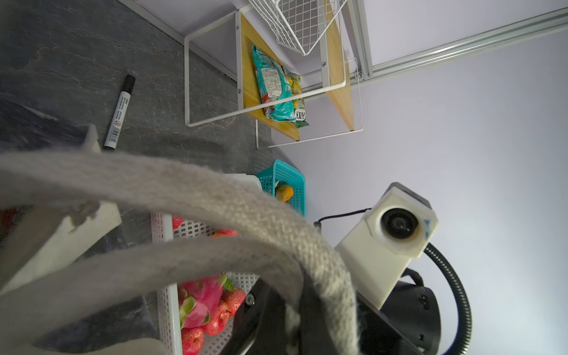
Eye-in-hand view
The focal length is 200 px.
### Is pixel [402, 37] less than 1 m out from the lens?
Yes.

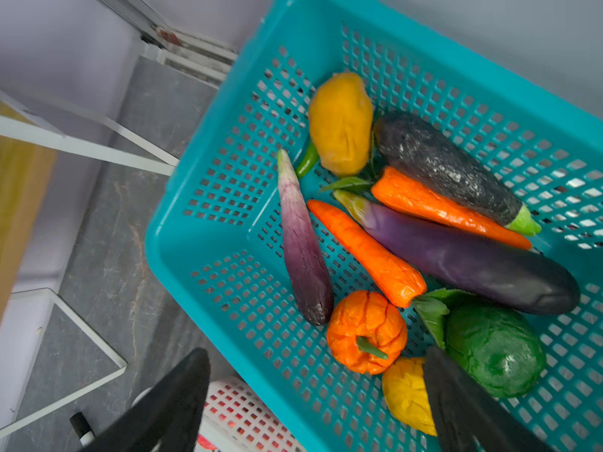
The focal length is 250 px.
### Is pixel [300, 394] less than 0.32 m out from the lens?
Yes.

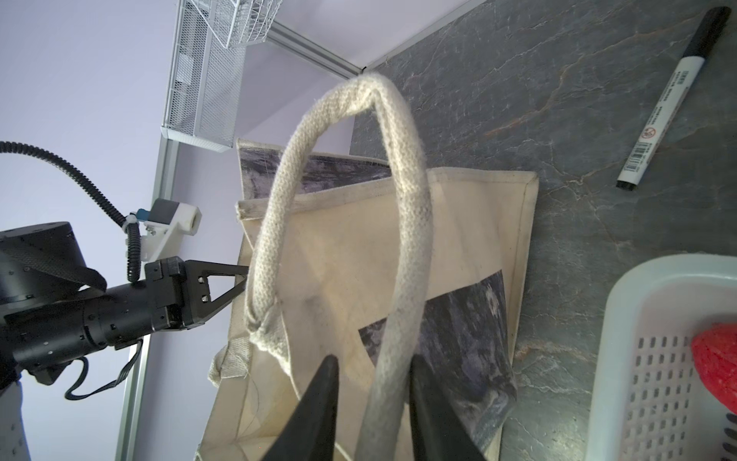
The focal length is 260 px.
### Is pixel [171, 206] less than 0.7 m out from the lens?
Yes.

